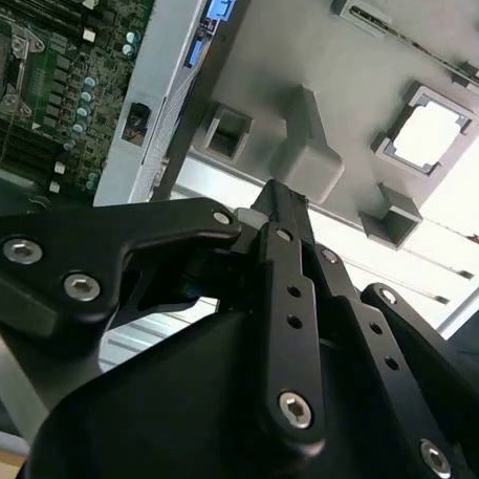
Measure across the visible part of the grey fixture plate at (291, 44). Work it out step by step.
True size ≈ 21.6 cm
Edges: (238, 25), (476, 135)
Apparent size = √((476 - 238)² + (135 - 25)²) = 262 px
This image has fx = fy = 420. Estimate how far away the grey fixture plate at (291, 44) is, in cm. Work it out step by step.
Depth = focal length · true size / apparent size = 420 · 21.6 / 262 = 34.6 cm
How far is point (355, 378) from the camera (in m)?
0.084
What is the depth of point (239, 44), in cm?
31.9
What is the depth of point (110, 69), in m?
0.321
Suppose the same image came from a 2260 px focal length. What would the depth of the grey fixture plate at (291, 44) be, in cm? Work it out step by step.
Depth = focal length · true size / apparent size = 2260 · 21.6 / 262 = 186.3 cm
